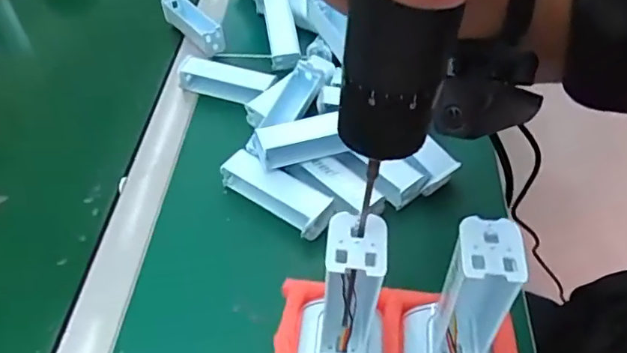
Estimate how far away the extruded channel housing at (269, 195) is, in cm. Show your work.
Endpoints: (222, 165), (327, 224)
Actual size ~ 10.3 cm
Size in pixels = sqrt((327 - 222)**2 + (224 - 165)**2) = 120 px
Focal length ~ 520 px
Depth = focal length * actual size / size in pixels = 520 * 10.3 / 120 = 44.6 cm
